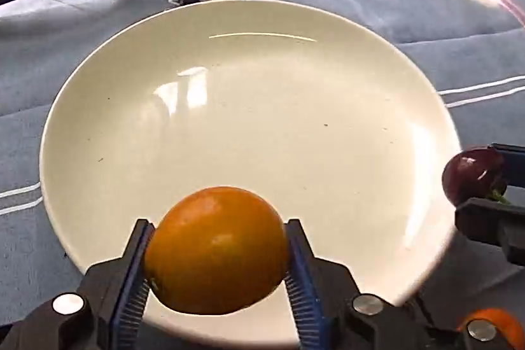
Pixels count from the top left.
Prompt: 2 centimeters wide hole, the fruit at (216, 254) pass or not
Response: No.

Prompt: Give me the range from the camera to the plate at (287, 102).
Response: 27.0 centimeters.

Prompt: Camera-wise, the dark cherry at (475, 174) or the fruit at (216, 254), which is closer?
Response: The fruit.

